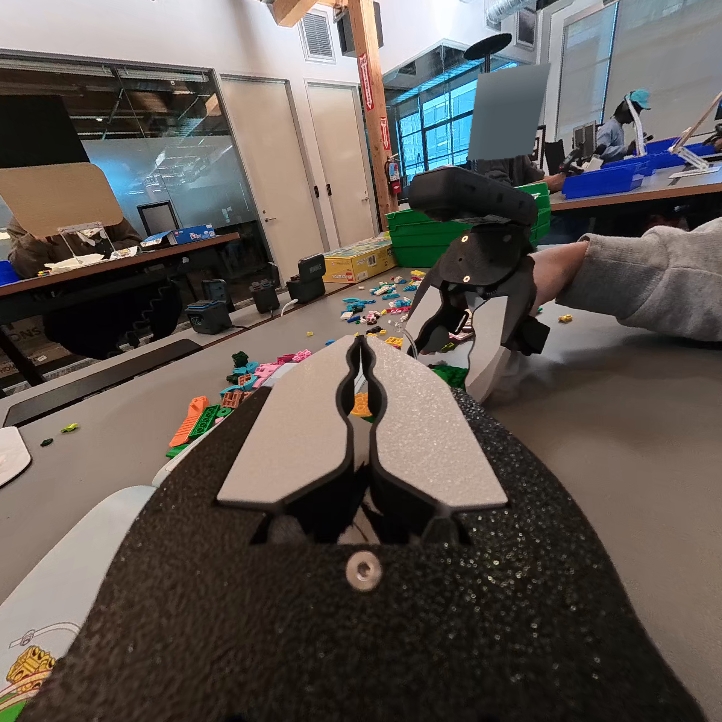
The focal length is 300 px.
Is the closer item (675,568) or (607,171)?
(675,568)

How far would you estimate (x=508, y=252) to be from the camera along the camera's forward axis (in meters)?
0.24

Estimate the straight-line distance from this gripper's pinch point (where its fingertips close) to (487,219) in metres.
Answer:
0.17

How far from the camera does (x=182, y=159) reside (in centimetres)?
331.8

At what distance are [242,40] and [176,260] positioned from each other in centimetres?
357.7

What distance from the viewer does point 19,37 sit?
2.37 meters

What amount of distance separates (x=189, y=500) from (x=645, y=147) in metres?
3.65

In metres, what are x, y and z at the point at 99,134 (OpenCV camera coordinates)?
(-2.485, -2.153, 2.883)

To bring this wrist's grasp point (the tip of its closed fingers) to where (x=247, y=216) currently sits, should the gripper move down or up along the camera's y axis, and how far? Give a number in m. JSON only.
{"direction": "up", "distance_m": 1.858}

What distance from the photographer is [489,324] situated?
0.24 metres

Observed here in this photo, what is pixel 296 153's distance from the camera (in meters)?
4.16

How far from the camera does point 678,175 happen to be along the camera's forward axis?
1519 mm

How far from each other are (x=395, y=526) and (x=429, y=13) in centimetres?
563.3

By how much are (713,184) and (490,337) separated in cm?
165.0

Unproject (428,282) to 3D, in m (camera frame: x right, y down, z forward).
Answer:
(0.067, -0.078, 0.298)

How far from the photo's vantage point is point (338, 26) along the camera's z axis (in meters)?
4.08

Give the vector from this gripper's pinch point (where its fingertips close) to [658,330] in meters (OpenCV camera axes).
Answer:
(0.268, -0.018, 0.129)

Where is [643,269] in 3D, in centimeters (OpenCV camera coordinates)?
(23.7, -7.6, 25.4)

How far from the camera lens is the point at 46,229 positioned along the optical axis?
48.22 inches

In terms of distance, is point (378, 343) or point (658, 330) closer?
point (378, 343)

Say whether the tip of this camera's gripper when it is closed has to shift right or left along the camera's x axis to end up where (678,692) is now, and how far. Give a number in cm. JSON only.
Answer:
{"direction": "right", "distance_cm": 4.3}

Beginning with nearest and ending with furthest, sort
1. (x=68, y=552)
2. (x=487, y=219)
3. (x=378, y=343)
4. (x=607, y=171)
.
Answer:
(x=378, y=343), (x=68, y=552), (x=487, y=219), (x=607, y=171)

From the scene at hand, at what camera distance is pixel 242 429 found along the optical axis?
0.08 metres

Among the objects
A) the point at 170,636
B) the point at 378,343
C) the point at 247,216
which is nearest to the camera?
the point at 170,636

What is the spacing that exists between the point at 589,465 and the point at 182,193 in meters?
4.31

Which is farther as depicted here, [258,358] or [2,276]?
[2,276]

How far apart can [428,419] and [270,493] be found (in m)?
0.04
